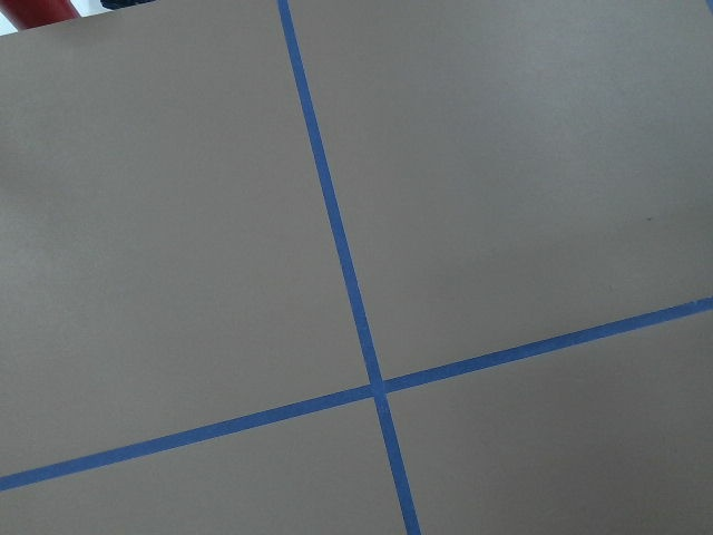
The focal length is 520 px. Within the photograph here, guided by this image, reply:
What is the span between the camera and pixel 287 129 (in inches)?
18.31

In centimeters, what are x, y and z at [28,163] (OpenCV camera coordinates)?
(-29.2, -9.6, 46.0)

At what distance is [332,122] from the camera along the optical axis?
466 millimetres

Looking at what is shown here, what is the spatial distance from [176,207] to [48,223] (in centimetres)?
11.1

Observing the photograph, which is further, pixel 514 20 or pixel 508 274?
pixel 514 20

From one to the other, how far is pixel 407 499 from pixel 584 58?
16.43 inches

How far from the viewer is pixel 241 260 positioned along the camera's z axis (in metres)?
0.44

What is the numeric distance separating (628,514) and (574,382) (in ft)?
0.34

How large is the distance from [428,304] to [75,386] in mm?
291

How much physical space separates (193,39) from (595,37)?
37.8 centimetres

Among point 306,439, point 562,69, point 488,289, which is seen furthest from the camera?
point 562,69

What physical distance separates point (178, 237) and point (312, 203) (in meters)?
0.12

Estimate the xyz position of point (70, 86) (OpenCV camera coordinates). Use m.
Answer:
(-0.265, -0.170, 0.478)

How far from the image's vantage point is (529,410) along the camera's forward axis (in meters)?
0.41

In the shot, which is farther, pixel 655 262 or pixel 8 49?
pixel 8 49

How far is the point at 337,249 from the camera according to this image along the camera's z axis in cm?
43.8

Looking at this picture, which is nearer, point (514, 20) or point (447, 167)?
point (447, 167)

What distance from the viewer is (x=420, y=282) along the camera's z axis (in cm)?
43.0

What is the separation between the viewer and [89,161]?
0.46 meters

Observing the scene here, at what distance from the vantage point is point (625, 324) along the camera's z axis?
1.379ft

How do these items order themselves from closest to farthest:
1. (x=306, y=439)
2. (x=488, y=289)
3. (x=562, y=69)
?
(x=306, y=439) < (x=488, y=289) < (x=562, y=69)

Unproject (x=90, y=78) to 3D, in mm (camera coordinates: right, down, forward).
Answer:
(-247, -178, 480)

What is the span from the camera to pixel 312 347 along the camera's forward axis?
418mm
